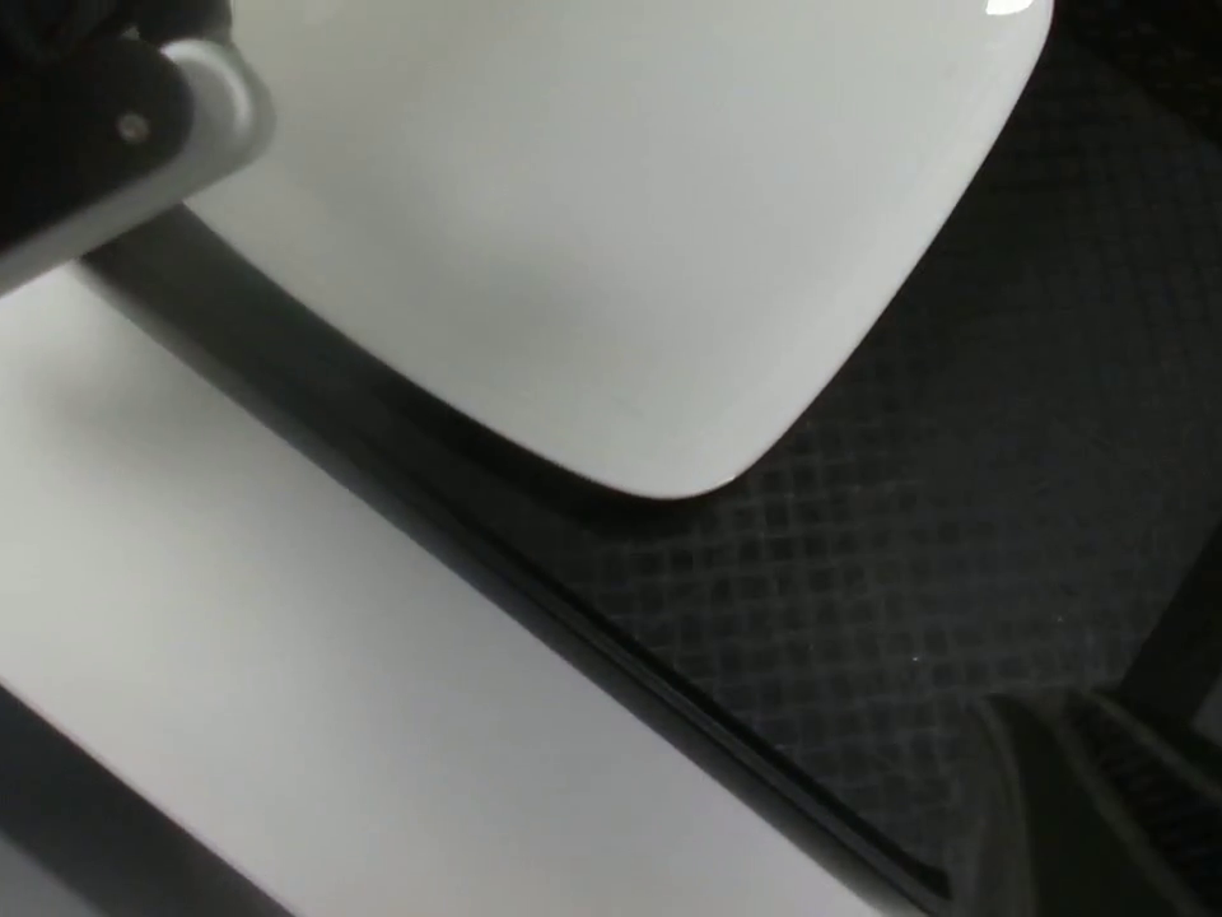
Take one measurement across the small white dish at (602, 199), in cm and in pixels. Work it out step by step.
True size ≈ 20.9 cm
Opposite edges: (238, 248), (924, 248)
Apparent size = 924 - 238 = 686 px
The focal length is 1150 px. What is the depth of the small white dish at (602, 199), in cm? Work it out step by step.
Depth = focal length * true size / apparent size = 1150 * 20.9 / 686 = 35.0 cm
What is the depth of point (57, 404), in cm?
34.6
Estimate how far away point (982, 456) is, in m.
0.367
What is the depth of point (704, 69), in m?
0.378
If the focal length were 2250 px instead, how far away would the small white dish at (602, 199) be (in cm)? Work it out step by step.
Depth = focal length * true size / apparent size = 2250 * 20.9 / 686 = 68.5 cm
